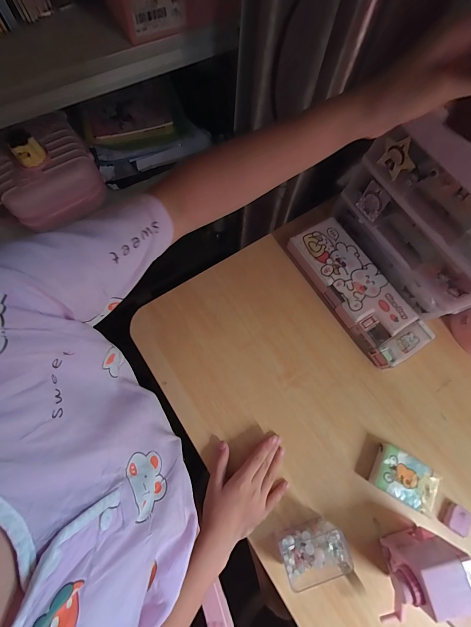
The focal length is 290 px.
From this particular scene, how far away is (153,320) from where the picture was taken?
0.441 metres

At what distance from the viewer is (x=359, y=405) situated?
41.3 centimetres

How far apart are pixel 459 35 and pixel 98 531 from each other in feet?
1.317

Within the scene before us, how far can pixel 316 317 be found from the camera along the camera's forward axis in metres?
0.448

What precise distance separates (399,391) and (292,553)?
0.249 meters

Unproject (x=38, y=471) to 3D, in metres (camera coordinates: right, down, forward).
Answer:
(-0.115, 0.092, 0.168)

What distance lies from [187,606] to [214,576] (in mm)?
36

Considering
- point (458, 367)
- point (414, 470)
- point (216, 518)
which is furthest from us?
point (458, 367)

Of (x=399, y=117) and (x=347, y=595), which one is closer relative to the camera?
(x=399, y=117)

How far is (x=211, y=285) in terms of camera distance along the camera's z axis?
454 millimetres

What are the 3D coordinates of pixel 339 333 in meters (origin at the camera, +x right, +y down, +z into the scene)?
(0.158, 0.031, 0.445)

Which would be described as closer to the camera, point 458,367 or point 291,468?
point 291,468

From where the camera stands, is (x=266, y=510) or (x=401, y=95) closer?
(x=401, y=95)

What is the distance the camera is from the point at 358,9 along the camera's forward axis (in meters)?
0.309

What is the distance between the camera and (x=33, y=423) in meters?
0.174

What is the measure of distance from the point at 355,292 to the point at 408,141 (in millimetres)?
194

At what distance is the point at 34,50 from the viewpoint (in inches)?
19.86

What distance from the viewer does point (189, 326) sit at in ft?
1.440

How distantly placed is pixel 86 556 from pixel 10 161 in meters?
0.746

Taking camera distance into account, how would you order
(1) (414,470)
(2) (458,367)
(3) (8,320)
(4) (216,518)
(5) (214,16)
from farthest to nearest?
(5) (214,16) → (2) (458,367) → (1) (414,470) → (4) (216,518) → (3) (8,320)

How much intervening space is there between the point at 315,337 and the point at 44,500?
1.194 feet

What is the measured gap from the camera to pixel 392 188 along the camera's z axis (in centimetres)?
36.6

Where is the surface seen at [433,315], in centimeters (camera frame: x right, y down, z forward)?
(28.1, 0.3, 41.8)
